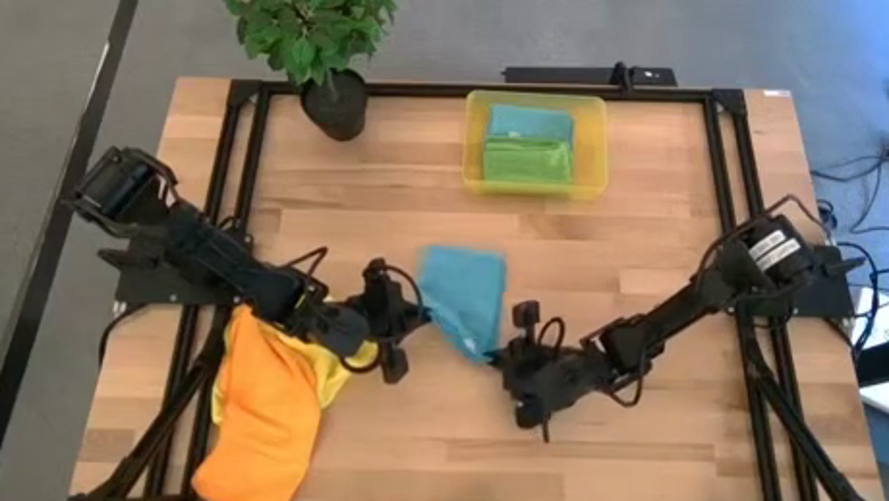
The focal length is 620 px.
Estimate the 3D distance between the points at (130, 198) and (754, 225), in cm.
70.8
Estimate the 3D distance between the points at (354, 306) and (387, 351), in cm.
7.8
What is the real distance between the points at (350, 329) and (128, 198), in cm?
30.1
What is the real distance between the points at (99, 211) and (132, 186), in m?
0.042
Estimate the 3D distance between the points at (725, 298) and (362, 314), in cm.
47.5
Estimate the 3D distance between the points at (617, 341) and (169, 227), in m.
0.579
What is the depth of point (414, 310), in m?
0.929
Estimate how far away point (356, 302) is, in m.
0.874
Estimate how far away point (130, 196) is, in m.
0.691
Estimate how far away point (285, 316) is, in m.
0.819
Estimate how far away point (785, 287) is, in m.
0.678
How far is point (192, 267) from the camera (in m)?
0.891
